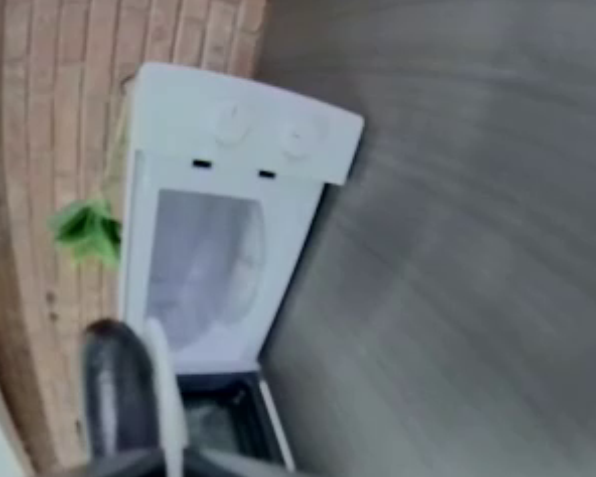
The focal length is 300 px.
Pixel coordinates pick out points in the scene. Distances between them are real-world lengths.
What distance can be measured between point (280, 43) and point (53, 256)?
683mm

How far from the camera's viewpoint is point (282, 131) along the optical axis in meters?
0.316

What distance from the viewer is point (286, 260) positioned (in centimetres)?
43.5

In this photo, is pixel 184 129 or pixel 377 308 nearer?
pixel 184 129

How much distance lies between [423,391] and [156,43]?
70.4 cm

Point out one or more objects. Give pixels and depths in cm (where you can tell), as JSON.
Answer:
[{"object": "plate", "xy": [170, 399]}, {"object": "microwave", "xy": [216, 250], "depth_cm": 62.2}, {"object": "eggplant", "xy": [109, 387]}]

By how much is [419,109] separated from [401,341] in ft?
0.733

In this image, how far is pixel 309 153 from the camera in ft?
1.127

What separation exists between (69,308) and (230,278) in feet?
1.657

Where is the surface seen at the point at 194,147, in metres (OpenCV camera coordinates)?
(-0.094, -0.090, 0.284)

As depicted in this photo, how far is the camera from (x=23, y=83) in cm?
42.4

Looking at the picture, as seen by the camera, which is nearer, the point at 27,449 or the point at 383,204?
the point at 383,204

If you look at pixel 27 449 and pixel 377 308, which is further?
pixel 27 449

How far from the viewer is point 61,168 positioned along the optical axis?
522 millimetres

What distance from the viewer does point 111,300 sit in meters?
0.697

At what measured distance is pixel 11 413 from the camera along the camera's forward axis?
641 mm

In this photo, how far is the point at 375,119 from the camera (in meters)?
0.366

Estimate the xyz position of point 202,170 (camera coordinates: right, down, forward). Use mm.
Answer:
(-98, -76, 319)
